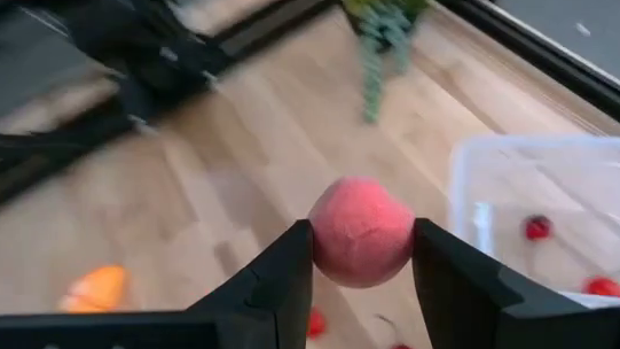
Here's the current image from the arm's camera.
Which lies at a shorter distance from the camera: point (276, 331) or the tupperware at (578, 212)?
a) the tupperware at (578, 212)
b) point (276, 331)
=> b
